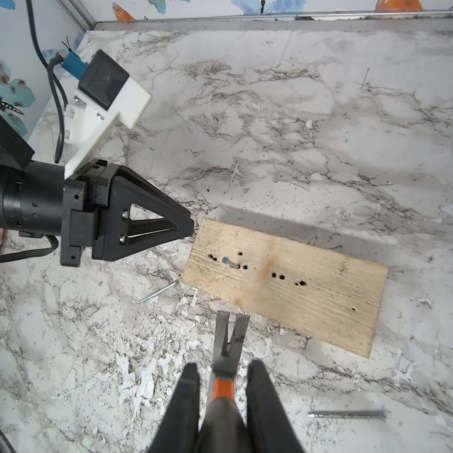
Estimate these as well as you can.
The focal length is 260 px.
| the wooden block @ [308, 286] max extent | 0.20 m |
